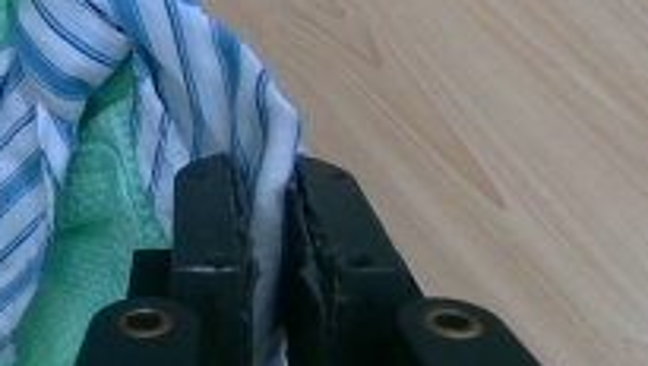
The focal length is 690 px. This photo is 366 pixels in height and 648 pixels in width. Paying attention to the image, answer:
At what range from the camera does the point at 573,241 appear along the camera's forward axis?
0.909 feet

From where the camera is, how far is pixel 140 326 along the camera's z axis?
68 mm

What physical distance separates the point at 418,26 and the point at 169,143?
219mm

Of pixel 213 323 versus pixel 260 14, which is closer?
pixel 213 323

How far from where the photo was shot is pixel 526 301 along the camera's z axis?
0.851 ft

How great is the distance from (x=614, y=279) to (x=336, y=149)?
0.114 metres

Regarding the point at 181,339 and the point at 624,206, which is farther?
the point at 624,206

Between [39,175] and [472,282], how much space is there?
0.609 feet

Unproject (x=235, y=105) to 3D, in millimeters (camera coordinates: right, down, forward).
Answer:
(-11, -10, 87)

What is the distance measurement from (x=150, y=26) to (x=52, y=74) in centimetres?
1.6

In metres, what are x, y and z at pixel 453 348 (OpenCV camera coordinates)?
(0.012, 0.016, 0.069)

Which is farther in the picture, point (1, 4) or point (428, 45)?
point (428, 45)

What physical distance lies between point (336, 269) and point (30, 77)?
5.3cm

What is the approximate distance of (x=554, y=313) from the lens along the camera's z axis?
26.2 centimetres

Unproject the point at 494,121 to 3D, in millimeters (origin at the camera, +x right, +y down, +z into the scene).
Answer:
(66, -25, 288)

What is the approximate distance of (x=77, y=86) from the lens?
92 mm

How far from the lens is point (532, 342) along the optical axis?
25.4 cm

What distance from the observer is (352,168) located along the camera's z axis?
25.6 centimetres

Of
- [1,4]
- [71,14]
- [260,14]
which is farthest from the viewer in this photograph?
[260,14]

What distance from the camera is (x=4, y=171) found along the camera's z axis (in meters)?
0.099

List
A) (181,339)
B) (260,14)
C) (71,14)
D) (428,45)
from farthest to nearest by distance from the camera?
(428,45)
(260,14)
(71,14)
(181,339)

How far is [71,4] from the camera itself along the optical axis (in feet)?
0.291

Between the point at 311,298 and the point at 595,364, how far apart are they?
0.687ft
